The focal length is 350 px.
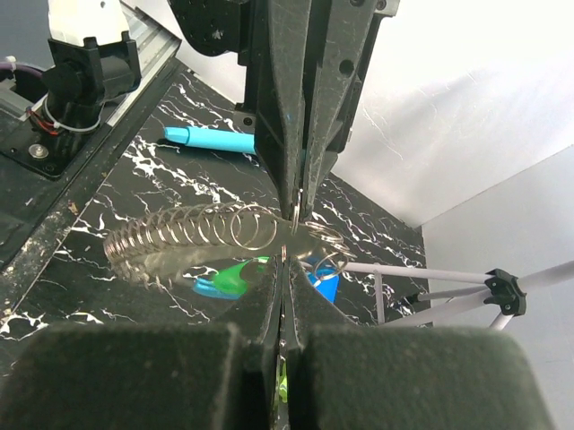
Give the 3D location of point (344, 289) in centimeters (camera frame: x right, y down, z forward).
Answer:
(10.7, 13.3, 65.6)

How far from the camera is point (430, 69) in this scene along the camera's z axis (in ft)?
2.135

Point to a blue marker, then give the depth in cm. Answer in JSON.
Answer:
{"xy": [211, 138], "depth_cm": 58.7}

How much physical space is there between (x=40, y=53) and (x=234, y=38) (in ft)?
1.344

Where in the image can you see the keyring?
(189, 236)

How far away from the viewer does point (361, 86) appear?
20.6 centimetres

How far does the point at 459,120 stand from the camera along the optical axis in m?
0.717

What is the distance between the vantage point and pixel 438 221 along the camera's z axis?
92.2cm

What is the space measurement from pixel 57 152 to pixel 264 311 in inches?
18.48

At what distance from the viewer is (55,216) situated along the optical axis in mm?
416

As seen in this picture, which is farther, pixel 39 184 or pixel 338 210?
pixel 338 210

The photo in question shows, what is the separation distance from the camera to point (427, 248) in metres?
0.907

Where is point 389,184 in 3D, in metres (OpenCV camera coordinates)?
(0.255, -0.084, 0.878)

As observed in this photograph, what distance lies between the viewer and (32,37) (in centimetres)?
50.2

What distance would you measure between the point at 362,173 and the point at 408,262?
0.241 m

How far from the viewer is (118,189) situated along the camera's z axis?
474 mm

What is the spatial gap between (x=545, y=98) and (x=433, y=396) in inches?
32.48

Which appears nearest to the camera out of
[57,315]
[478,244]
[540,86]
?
[57,315]

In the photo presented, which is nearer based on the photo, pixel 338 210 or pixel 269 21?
pixel 269 21
